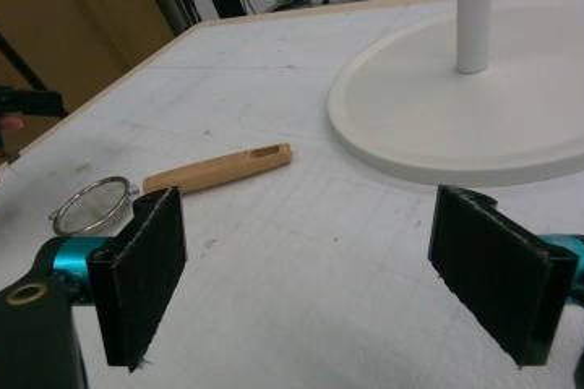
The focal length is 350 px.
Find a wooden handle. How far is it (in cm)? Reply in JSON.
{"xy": [203, 174], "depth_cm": 26.5}
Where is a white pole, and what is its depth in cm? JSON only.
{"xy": [469, 59], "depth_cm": 23.5}
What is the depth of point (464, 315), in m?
0.15
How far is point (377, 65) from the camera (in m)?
0.29
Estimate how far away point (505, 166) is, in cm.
18.0
